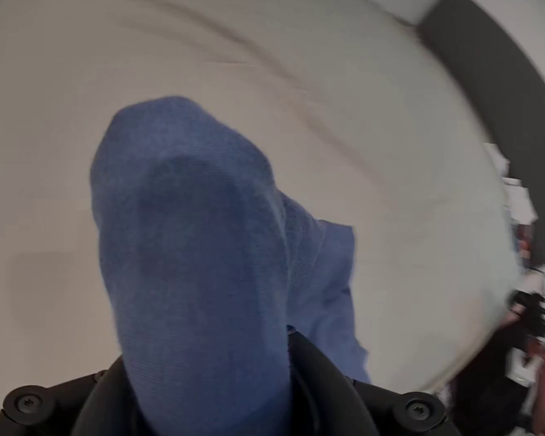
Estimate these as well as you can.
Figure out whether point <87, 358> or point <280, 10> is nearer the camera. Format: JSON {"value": "point <87, 358>"}
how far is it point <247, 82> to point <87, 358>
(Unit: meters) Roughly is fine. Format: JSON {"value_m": 0.30}
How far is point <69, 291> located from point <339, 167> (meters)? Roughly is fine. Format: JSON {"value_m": 0.27}
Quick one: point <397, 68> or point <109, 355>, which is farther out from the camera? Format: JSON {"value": "point <397, 68>"}
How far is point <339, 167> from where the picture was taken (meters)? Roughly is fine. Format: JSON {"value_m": 0.24}
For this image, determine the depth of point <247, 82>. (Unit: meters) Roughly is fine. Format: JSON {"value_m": 0.23}
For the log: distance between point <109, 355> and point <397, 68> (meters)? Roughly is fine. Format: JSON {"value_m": 0.71}
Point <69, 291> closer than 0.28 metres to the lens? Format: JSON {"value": true}
